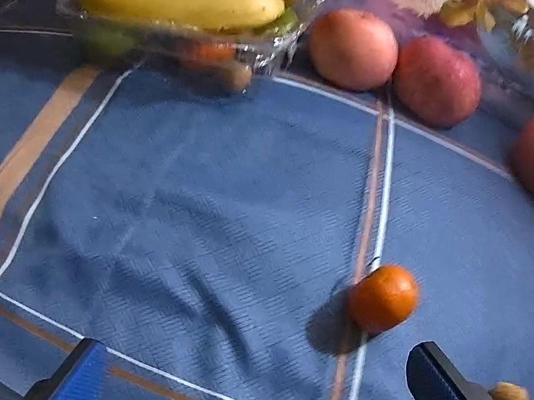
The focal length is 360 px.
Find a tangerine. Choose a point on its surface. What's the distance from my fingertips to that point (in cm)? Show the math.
Where the fingertips would meet: pixel (254, 328), depth ~ 13.1 cm
Tangerine: pixel (383, 299), depth ~ 16.0 cm
Ahead = object depth - fingertip depth = 16.0 - 13.1 = 2.9 cm
Right of the fingertips ~ 6.1 cm
Down from the fingertips ~ -0.5 cm
Straight-line distance = sqrt(ahead**2 + right**2 + down**2) = sqrt(2.9**2 + 6.1**2 + (-0.5)**2) = 6.8 cm
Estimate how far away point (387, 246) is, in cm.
20.7
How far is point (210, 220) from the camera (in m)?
0.197
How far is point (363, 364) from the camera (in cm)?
17.4
